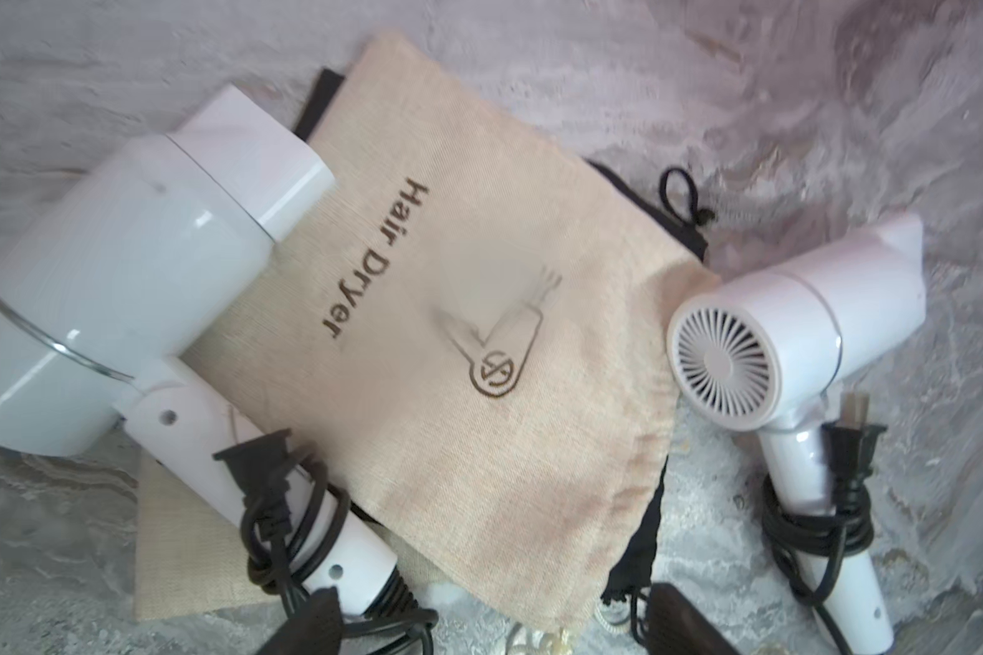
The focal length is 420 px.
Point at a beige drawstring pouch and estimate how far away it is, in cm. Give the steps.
Location: (444, 333)
Endpoints: (361, 505), (590, 167)
Apparent size = √((590 - 361)² + (505 - 167)²) = 408 px
Physical size ≈ 20.1 cm
Depth = focal length × physical size / apparent size = 420 × 20.1 / 408 = 20.7 cm
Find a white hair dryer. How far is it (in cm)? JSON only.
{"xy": [784, 331], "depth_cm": 19.0}
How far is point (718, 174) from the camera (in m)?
0.276
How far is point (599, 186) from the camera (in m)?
0.225
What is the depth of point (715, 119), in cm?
28.1
